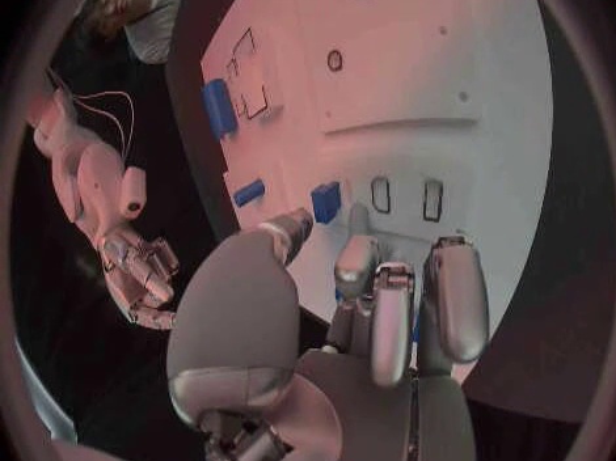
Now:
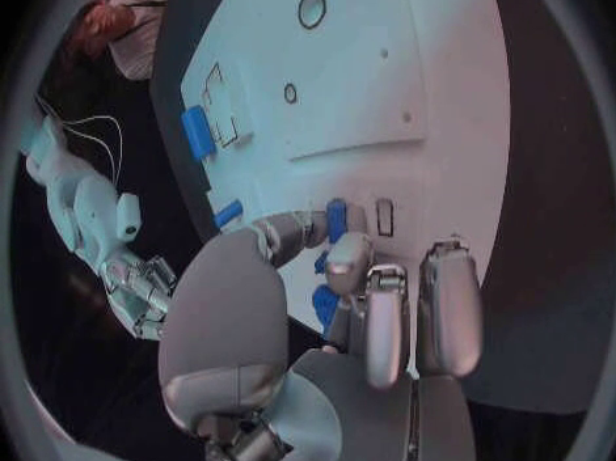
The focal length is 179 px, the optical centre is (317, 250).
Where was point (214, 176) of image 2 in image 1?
[233, 154]
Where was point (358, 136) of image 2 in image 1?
[409, 110]
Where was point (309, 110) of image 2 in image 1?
[355, 79]
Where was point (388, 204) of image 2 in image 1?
[437, 186]
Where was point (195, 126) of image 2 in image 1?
[218, 98]
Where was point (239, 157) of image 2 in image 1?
[264, 133]
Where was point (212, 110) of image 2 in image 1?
[238, 82]
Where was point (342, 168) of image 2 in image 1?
[389, 144]
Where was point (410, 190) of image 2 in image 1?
[461, 173]
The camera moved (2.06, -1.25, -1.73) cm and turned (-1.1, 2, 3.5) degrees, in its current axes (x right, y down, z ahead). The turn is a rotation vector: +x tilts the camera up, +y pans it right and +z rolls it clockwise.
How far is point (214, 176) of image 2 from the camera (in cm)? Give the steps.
Same point in image 1: (233, 154)
Lens distortion: too large to triangulate
Estimated depth ≈ 20.2 cm
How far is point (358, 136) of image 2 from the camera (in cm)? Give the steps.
Same point in image 1: (409, 110)
Lens distortion: too large to triangulate
Estimated depth ≈ 10.0 cm
